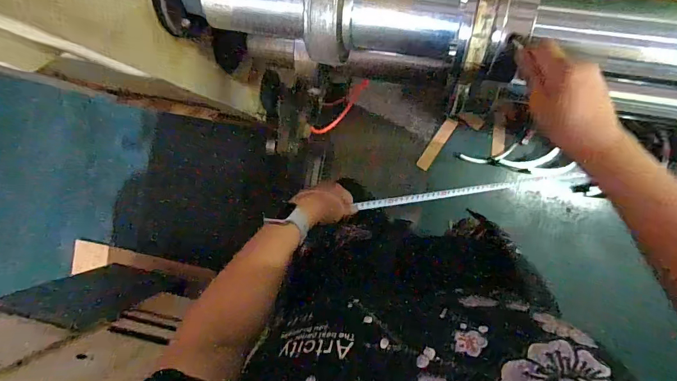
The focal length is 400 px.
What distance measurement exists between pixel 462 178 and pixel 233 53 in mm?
927

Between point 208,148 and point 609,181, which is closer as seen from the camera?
point 609,181

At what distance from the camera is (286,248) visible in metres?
0.492

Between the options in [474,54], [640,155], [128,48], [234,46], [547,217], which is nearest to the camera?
[640,155]

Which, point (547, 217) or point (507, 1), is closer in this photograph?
point (507, 1)

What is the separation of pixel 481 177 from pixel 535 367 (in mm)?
1179

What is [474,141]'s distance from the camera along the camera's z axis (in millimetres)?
1309

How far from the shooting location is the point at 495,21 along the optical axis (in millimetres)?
384

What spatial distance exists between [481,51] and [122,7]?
38.4 cm

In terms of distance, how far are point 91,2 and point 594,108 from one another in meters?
0.489

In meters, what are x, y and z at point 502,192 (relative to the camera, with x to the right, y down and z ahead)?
(0.551, 0.007, 1.328)

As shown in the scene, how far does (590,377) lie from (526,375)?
3.4 cm

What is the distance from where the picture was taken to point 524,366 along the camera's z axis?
0.223 metres

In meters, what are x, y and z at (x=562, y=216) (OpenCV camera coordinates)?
(0.721, 0.084, 1.277)

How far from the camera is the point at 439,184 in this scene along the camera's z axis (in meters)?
1.355

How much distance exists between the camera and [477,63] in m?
0.410

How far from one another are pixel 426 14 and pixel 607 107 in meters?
0.198

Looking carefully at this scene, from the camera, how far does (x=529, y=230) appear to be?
1.329m

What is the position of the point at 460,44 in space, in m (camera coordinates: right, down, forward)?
(0.124, -0.149, 0.404)

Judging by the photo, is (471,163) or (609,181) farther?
(471,163)

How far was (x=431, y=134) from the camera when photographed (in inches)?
52.23

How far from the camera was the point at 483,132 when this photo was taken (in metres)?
1.296

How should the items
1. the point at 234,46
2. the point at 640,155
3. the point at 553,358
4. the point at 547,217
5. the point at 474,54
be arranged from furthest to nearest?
the point at 547,217 → the point at 234,46 → the point at 474,54 → the point at 640,155 → the point at 553,358
